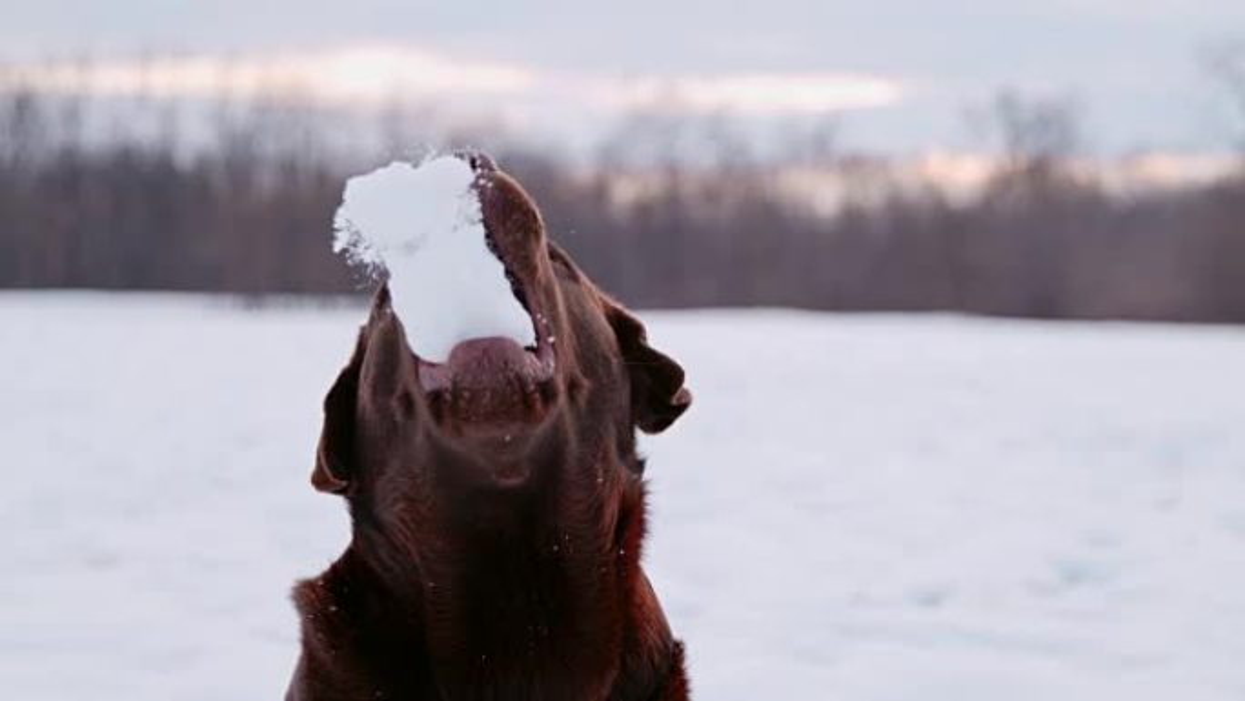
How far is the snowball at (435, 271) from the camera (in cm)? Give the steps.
Edge pixels: (375, 169), (446, 360)
Real span: about 29.0 cm
Span in pixels = sqrt((446 - 375)^2 + (360 - 169)^2) = 204 px
Focal length: about 1540 px
Depth = focal length * real span / span in pixels = 1540 * 29.0 / 204 = 218.9 cm
